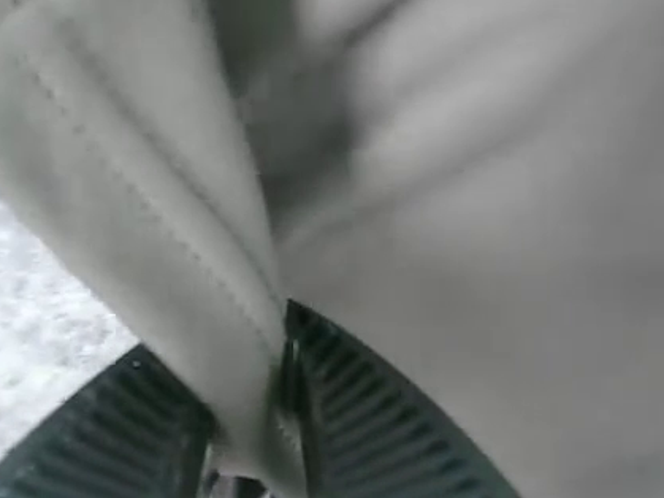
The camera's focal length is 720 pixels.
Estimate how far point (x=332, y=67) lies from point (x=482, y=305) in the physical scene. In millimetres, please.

66

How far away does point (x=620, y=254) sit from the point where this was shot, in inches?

7

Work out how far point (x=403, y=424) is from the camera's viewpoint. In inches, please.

4

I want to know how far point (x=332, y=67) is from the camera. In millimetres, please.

142

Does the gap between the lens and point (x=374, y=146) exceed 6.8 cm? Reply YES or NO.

YES

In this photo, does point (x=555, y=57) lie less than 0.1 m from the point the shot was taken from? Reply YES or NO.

NO

